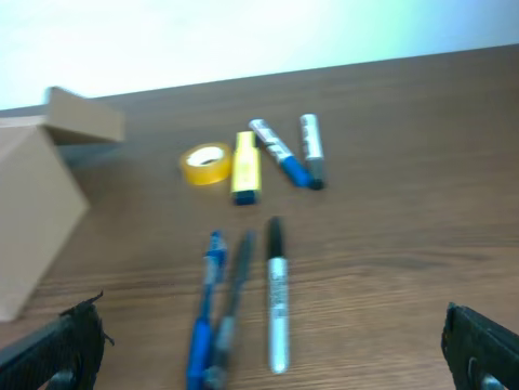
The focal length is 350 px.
the blue-capped marker at <292, 167> L/R:
Right
